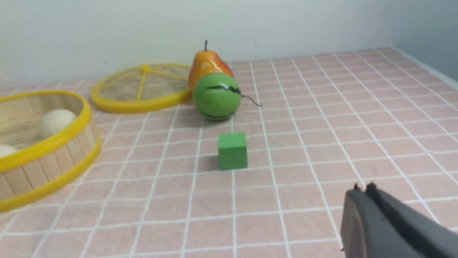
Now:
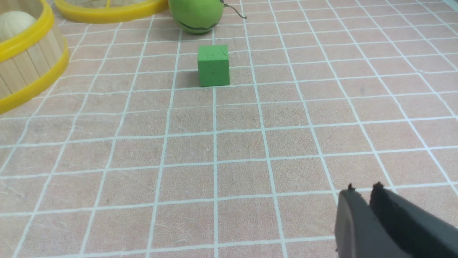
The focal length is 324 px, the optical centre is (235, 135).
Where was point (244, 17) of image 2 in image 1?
[260, 105]
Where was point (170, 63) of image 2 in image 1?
[193, 148]
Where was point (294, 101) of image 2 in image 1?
[309, 182]
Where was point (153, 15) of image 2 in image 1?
[178, 105]
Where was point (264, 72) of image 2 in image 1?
[280, 155]
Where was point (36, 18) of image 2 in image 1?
[77, 115]
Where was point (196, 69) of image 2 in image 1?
[216, 154]
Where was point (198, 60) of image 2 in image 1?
[219, 147]
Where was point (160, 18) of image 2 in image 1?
[185, 107]
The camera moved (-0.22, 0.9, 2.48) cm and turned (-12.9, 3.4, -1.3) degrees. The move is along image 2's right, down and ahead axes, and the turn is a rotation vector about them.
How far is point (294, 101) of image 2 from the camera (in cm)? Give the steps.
Same point in image 1: (309, 182)
Lens distortion: small
Without the rotation = (309, 182) rotated by (12.9, -3.4, 1.3) degrees = (288, 110)
Parallax in y = 110 - 101 = 9 px, too small to triangulate
Estimated depth ≈ 36.2 cm
